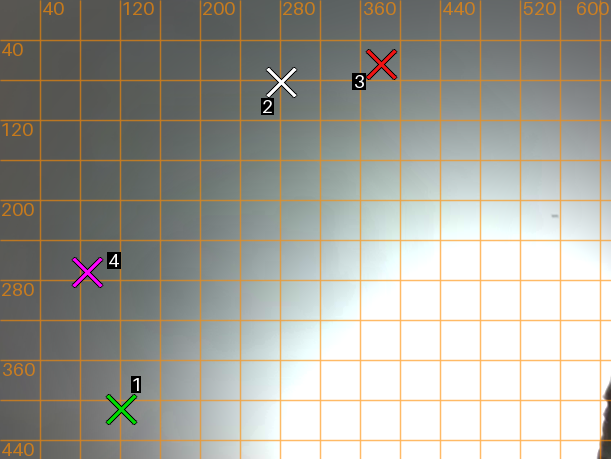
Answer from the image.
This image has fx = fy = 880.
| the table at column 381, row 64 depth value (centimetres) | 52.0 |
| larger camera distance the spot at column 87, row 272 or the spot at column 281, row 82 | spot at column 281, row 82 |
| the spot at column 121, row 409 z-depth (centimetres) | 36.5 |
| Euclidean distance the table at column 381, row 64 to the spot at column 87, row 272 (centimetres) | 21.8 |
